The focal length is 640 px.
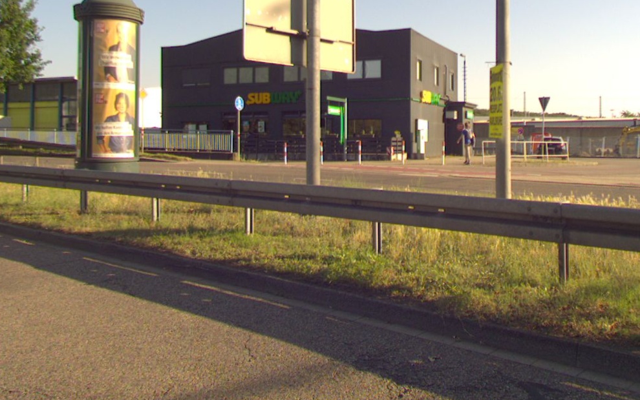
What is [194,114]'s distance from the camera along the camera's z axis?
43.1 metres

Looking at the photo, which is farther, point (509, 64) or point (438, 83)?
point (438, 83)

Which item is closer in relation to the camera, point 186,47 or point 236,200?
point 236,200

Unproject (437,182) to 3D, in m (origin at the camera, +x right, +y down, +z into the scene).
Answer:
(3.36, -0.49, 18.28)

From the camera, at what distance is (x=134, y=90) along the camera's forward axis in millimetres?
16986

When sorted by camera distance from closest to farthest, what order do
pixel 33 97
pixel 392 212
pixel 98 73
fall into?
pixel 392 212 < pixel 98 73 < pixel 33 97

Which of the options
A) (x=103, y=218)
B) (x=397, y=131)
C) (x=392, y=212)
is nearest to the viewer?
(x=392, y=212)

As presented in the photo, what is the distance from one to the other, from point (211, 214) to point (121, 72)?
25.4 ft

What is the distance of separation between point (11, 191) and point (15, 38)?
26.7m

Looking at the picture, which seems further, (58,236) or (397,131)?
(397,131)

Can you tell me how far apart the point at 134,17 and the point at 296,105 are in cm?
2309

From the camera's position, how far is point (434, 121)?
4046 cm

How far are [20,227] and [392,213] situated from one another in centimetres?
633

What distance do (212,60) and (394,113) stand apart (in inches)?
520

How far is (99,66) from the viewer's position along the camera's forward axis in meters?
16.4

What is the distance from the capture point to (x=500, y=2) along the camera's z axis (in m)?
7.80

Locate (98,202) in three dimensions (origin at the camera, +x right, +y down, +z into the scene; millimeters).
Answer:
(-3826, 22, 11693)

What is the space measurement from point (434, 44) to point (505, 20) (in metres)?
33.5

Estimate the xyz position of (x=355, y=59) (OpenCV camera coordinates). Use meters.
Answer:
(0.63, -2.40, 11.15)

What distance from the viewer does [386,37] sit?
36.3 m

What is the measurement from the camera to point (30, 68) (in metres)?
36.5

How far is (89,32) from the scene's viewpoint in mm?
16273

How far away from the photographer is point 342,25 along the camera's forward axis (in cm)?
1092
